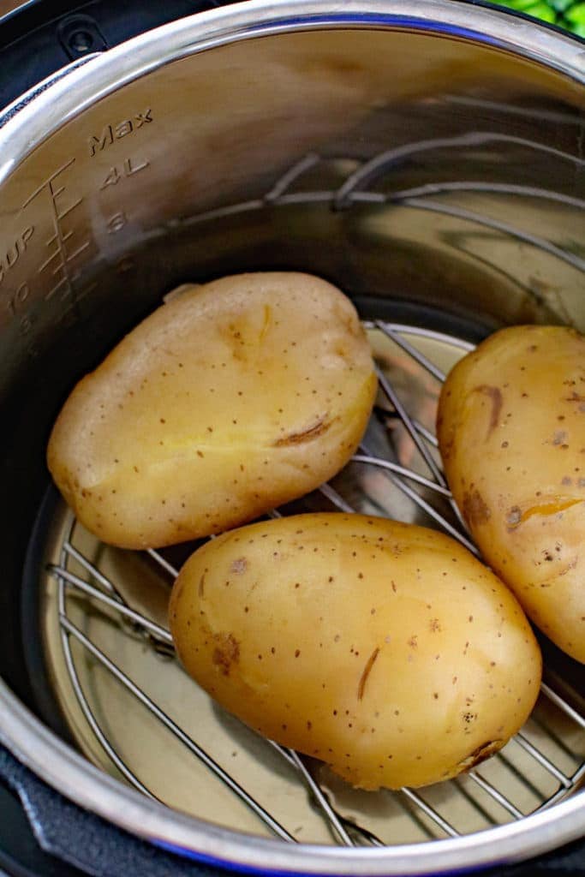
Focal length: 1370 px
the potato @ (x=359, y=645) long side ... 10.0 centimeters.
lens-to-potato @ (x=359, y=645) distance ... 35.8 centimeters.
the potato @ (x=359, y=645) est. width ... 6.5 centimeters.
